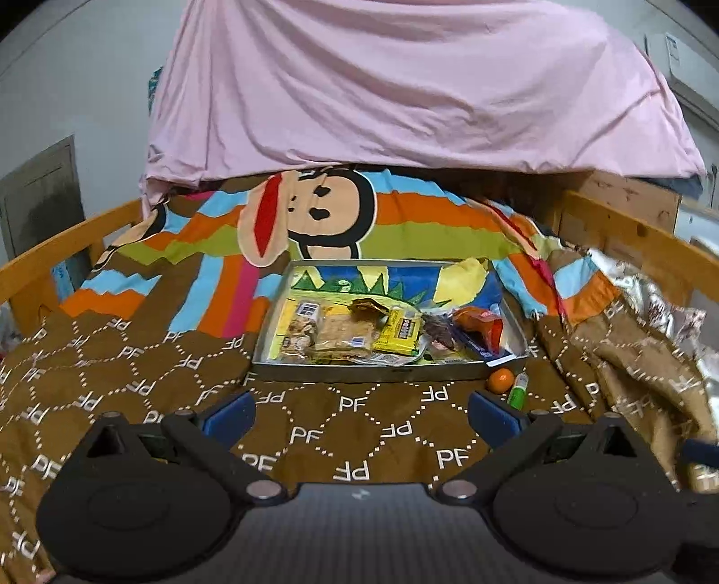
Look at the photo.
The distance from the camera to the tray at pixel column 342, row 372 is 40.2 centimetres.
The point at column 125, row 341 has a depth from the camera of 38.5 centimetres.
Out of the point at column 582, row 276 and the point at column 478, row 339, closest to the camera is the point at column 478, row 339.
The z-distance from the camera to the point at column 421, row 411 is 35.7 centimetres.
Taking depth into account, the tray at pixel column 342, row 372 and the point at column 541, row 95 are 71.4 centimetres apart.
